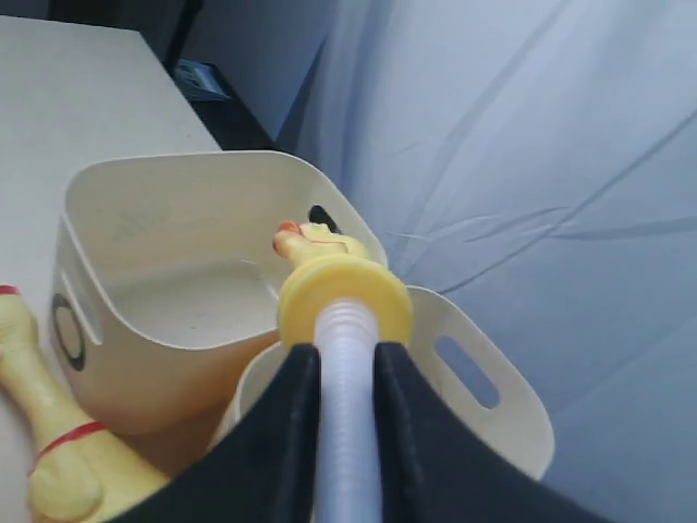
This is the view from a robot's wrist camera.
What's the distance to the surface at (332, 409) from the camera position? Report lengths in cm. 10.9 cm
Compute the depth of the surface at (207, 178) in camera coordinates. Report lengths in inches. 18.8 in
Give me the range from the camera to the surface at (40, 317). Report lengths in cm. 44.8 cm
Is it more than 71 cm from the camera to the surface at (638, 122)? Nope
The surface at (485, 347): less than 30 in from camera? Yep
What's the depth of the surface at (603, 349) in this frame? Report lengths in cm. 53.8 cm
